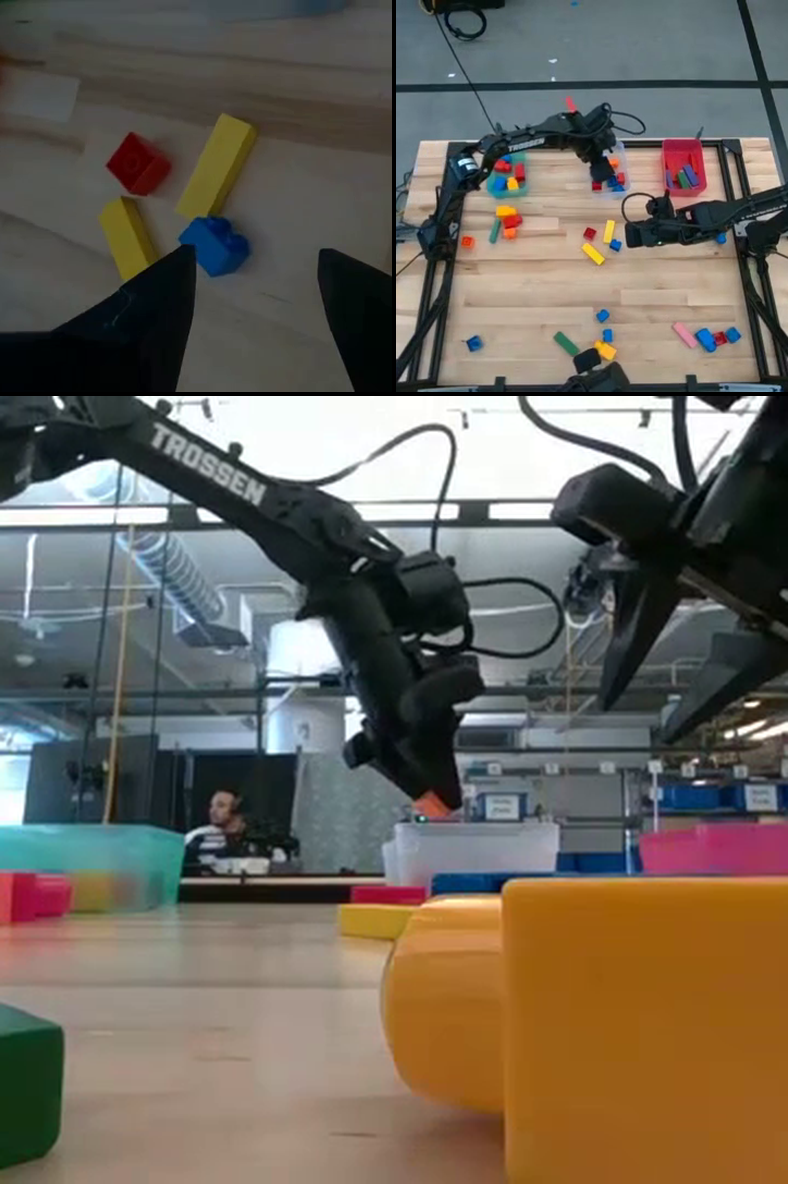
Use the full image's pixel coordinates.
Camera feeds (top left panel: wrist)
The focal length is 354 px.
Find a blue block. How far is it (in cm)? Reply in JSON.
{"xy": [215, 244], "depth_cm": 20.1}
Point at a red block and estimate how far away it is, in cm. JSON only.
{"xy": [137, 164], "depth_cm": 24.3}
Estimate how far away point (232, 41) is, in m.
0.249
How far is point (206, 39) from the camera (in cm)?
25.7
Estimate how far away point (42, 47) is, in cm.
33.1
